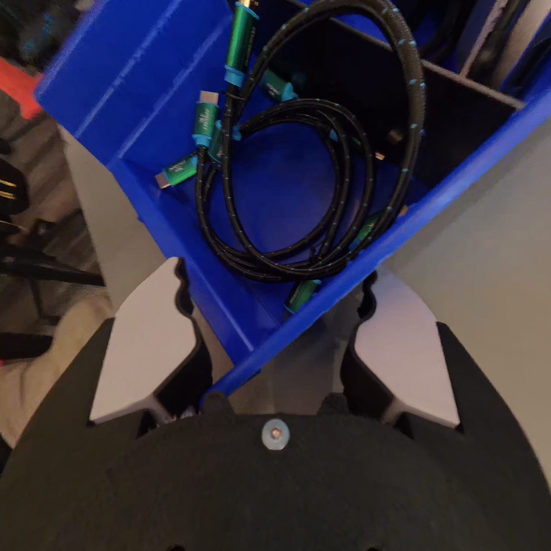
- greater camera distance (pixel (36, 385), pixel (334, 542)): pixel (36, 385)
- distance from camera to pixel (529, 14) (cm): 9.1
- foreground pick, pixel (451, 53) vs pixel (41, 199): pixel (451, 53)
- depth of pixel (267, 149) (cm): 19.5
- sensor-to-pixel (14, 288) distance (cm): 157.5
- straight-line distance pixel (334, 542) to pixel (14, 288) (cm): 235.8
